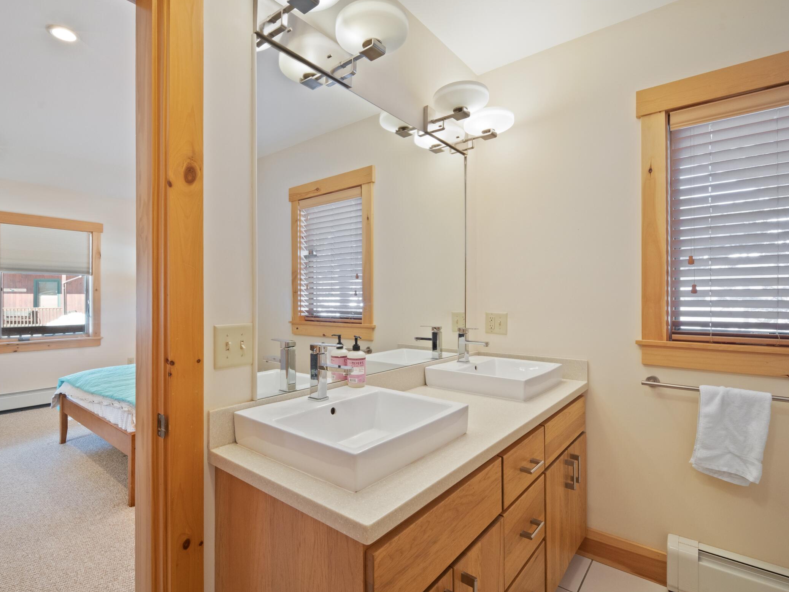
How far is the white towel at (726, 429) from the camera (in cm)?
148.3
